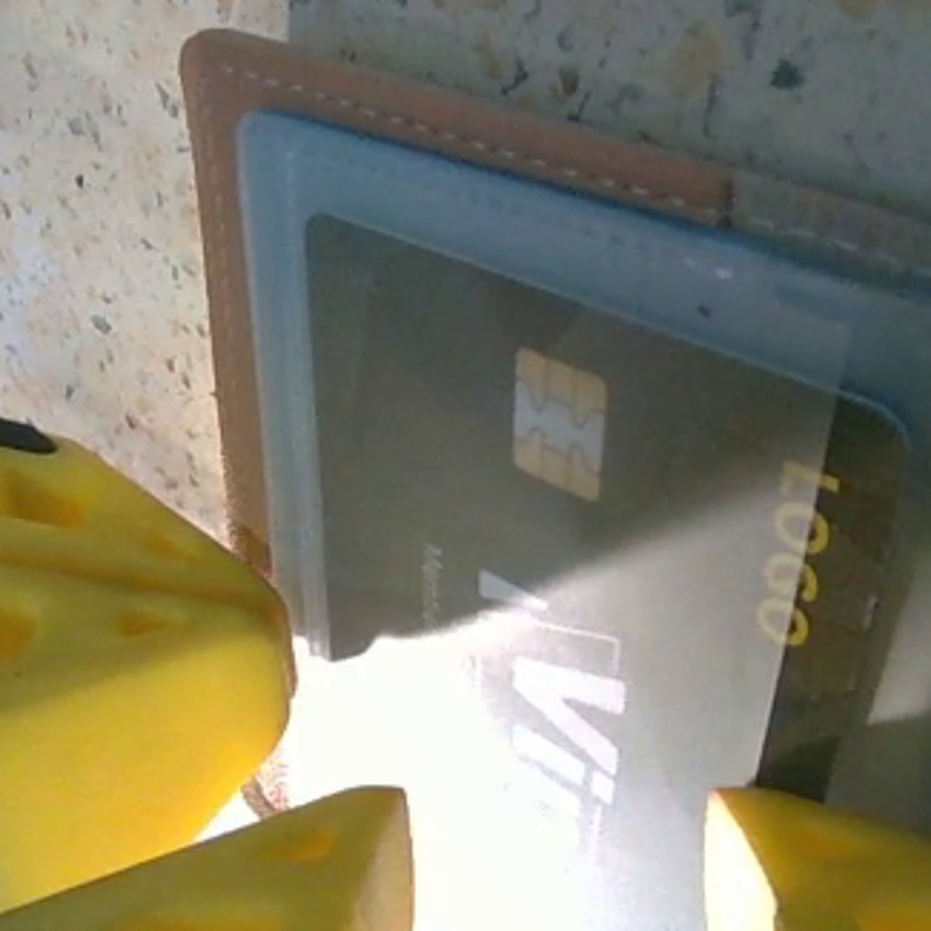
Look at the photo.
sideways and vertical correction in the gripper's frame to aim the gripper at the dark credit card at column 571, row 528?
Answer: The sideways and vertical offset from the gripper's axis to the dark credit card at column 571, row 528 is 0.001 m right and 0.024 m up.
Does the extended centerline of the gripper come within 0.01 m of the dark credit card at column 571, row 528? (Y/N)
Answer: N
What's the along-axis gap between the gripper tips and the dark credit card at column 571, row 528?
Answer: Ignoring sideways offset, the dark credit card at column 571, row 528 is ahead of the fingertips along the gripper's axis by 0.012 m.
